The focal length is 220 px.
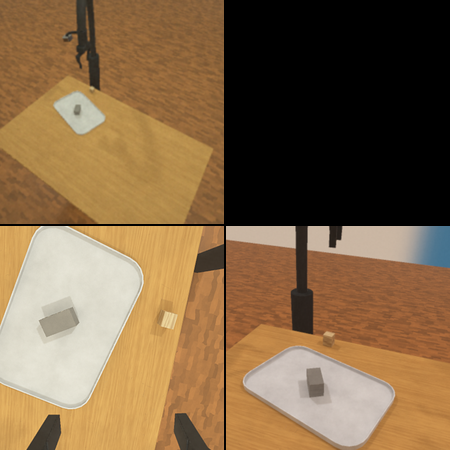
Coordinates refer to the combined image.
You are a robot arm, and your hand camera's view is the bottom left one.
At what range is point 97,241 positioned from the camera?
1.244 feet

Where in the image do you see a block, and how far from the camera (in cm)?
[59,322], 37.3 cm

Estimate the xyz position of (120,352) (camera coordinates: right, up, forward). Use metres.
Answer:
(0.017, -0.027, 0.424)

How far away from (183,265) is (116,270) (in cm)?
11.9

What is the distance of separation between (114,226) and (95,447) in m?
0.433

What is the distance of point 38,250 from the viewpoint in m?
0.381

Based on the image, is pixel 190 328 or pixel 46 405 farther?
pixel 190 328

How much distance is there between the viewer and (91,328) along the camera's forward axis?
0.411m

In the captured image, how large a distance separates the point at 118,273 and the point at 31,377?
25.5cm

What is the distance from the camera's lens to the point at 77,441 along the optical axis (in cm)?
46.8

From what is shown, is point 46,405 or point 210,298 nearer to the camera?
point 46,405

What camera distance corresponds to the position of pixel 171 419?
4.273 feet

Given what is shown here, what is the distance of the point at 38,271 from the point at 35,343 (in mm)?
130

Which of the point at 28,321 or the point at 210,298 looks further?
the point at 210,298

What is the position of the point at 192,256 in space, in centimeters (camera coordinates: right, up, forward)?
(14.2, 14.3, 38.3)

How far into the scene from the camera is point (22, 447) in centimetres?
47.2

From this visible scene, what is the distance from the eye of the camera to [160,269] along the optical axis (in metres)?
0.389

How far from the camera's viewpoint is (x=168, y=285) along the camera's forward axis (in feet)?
1.296

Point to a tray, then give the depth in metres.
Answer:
(52,288), 0.395 metres
